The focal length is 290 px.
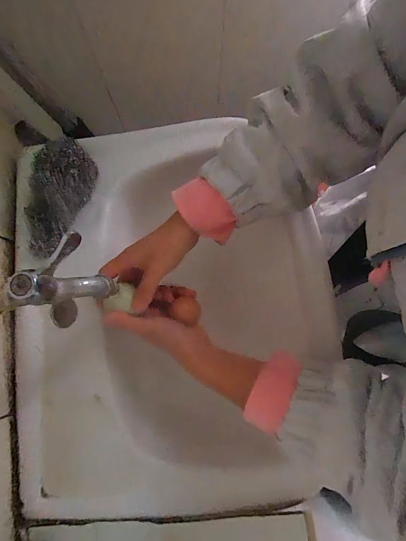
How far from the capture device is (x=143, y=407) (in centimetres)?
35.0

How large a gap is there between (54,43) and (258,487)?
25.65 inches

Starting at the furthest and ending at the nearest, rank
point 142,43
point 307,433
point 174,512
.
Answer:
point 142,43, point 174,512, point 307,433

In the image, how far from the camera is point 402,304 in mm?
229

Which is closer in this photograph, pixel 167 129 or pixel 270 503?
pixel 270 503

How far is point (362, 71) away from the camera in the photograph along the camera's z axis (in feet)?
0.724

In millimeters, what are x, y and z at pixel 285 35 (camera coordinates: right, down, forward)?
(129, -366, 450)

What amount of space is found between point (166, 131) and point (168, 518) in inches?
17.86

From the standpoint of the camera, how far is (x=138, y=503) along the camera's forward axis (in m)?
0.309

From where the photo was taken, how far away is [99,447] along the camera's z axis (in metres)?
0.327

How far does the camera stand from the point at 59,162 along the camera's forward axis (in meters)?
0.332

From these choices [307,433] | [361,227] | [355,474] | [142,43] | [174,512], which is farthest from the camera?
[142,43]

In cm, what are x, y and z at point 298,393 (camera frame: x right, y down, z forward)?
(8.2, 10.6, 24.8)

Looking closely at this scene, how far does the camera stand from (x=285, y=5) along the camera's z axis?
40.6cm

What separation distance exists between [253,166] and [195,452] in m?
0.323

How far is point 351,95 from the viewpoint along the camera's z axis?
0.232 metres

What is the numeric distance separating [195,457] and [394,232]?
311 mm

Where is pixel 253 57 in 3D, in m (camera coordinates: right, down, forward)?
(0.084, -0.352, 0.476)

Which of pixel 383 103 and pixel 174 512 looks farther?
pixel 174 512

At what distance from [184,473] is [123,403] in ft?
0.341

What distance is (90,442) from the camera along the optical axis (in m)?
0.328

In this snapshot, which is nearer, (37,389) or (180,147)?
(37,389)

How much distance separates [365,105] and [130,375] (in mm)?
366
